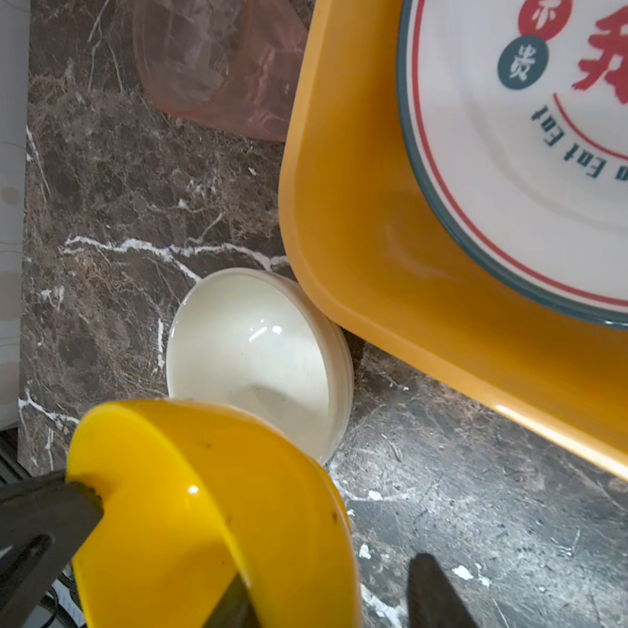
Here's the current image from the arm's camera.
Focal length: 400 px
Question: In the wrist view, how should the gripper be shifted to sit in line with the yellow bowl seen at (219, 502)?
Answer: Left 0.023 m, up 0.027 m

